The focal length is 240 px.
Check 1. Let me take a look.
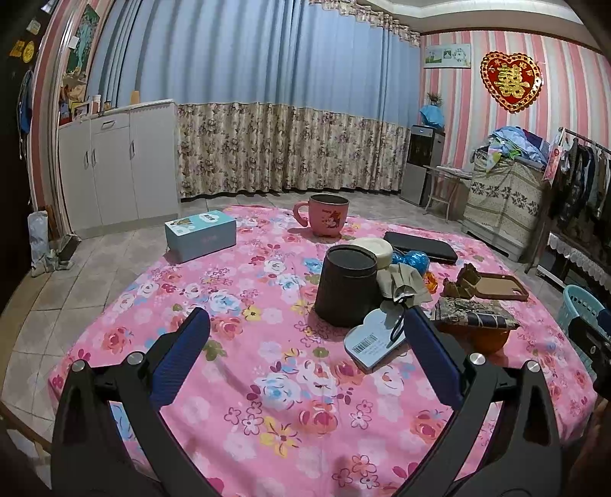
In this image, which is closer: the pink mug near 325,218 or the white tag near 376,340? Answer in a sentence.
The white tag is nearer the lens.
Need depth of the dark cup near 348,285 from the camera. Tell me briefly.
23.1 cm from the camera.
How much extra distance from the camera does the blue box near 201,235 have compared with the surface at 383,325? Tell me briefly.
11.6 cm farther.
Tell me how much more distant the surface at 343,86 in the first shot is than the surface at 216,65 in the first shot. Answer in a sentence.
That's about 60.6 cm.
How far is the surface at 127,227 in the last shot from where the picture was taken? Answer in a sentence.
The camera is 141.3 cm from the surface at 127,227 in the last shot.
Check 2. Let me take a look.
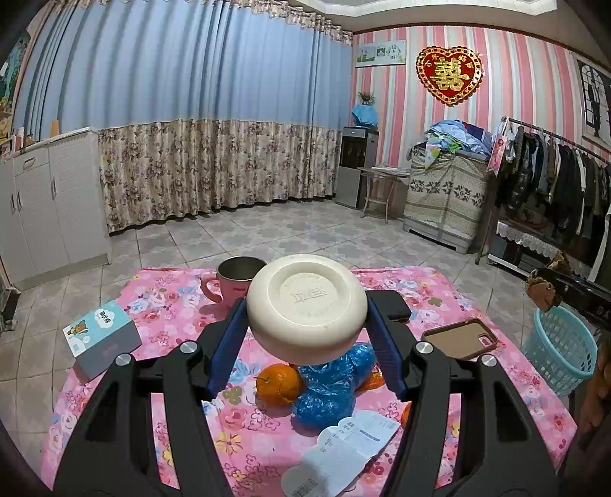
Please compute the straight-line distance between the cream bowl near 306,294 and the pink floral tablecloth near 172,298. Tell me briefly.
approx 35.6 cm
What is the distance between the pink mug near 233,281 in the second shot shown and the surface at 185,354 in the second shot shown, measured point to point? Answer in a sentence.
They're about 25.9 cm apart.
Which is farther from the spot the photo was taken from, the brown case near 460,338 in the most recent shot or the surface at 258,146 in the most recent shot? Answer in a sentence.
That's the surface at 258,146 in the most recent shot.
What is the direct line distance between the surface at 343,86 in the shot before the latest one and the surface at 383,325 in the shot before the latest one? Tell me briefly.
273.5 cm
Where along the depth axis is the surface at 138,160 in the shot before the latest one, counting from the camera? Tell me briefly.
Looks like 125.5 cm.
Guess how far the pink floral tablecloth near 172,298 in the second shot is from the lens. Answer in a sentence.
It's 35.9 cm away.
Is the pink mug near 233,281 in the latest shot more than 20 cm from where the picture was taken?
Yes
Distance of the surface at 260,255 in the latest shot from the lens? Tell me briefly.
157.4 cm.
